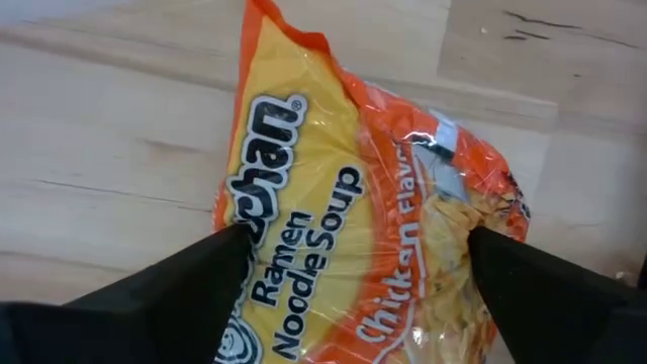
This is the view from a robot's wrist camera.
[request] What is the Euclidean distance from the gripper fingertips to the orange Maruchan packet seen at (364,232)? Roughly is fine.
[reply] The orange Maruchan packet seen at (364,232) is 0.01 meters away.
